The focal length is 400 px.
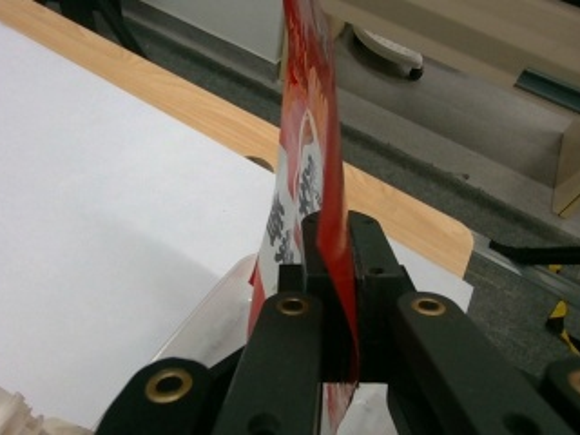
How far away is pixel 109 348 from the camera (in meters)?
0.282

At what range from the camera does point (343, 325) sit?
78 mm

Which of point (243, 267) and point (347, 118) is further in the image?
point (347, 118)

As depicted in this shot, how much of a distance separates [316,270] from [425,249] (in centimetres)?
35.0

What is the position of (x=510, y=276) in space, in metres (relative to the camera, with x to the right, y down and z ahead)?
(0.671, 0.179, 1.174)

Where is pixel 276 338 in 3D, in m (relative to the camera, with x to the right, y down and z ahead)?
(-0.002, 0.020, 0.064)

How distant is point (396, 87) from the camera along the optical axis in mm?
1699

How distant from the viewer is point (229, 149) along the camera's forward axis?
427mm

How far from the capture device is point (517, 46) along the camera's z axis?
1108 millimetres

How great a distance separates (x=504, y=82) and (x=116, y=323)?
1288 millimetres

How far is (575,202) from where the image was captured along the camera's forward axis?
1282 mm

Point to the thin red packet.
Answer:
[310,136]

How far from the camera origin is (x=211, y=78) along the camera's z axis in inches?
61.73

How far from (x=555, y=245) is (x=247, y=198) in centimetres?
127.0

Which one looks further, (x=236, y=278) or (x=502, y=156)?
(x=502, y=156)

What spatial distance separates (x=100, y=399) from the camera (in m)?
0.262

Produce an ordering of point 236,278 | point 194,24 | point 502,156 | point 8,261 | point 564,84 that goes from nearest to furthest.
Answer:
point 236,278
point 8,261
point 564,84
point 502,156
point 194,24

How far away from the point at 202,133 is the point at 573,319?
1.206 meters
